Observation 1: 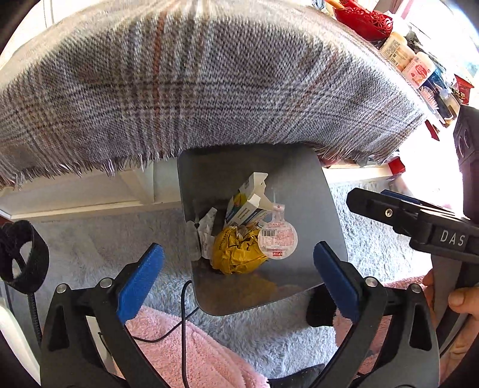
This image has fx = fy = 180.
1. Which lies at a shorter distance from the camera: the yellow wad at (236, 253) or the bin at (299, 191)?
the yellow wad
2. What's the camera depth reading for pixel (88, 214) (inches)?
12.6 inches
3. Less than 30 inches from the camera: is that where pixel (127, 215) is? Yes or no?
yes
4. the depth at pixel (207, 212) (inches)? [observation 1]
7.3 inches
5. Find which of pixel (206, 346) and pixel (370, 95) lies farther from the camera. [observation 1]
pixel (206, 346)
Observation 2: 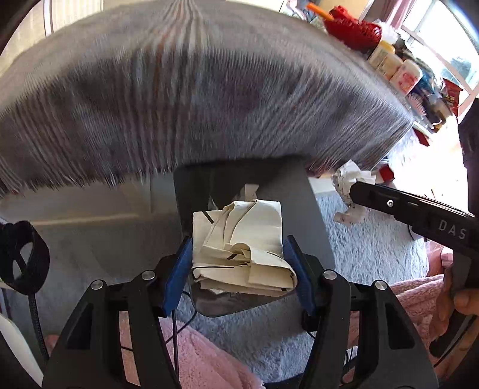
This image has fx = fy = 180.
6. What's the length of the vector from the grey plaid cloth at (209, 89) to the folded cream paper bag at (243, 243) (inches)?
4.2 inches
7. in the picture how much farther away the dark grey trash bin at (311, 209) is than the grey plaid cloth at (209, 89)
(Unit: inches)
5.1 inches
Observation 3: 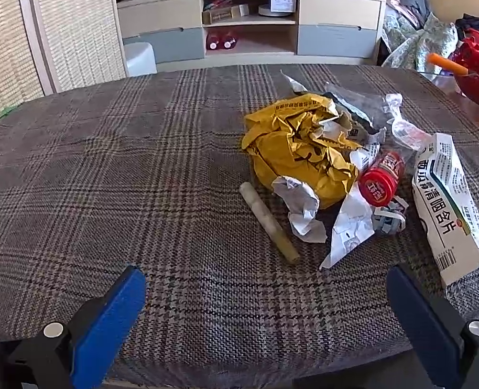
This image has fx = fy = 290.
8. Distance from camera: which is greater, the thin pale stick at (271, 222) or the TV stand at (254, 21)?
the TV stand
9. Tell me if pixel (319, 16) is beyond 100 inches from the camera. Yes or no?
no
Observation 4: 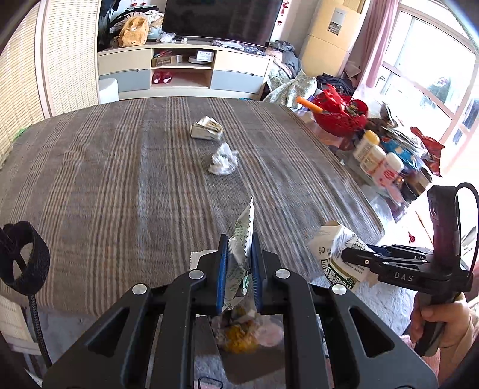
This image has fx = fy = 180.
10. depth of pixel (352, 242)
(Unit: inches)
7.5 inches
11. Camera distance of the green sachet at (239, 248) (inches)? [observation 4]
4.1 inches
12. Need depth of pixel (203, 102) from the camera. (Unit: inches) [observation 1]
5.0 inches
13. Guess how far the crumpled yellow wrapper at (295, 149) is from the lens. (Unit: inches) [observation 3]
9.2 inches
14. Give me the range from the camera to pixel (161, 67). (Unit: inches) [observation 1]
3.4 inches
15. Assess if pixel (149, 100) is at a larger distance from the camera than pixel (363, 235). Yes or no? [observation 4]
yes
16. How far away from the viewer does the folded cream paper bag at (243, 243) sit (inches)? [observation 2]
3.8 inches
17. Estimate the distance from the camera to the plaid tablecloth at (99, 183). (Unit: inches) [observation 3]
13.0 inches
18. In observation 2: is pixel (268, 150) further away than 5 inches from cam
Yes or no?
yes
